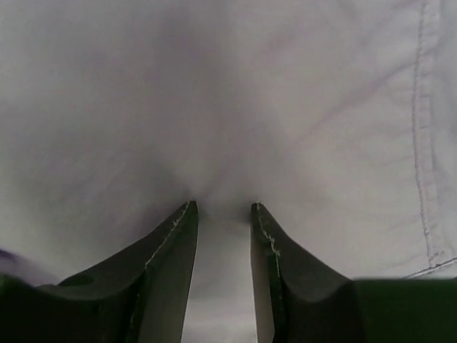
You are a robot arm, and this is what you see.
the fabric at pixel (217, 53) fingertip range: 5.9 cm.
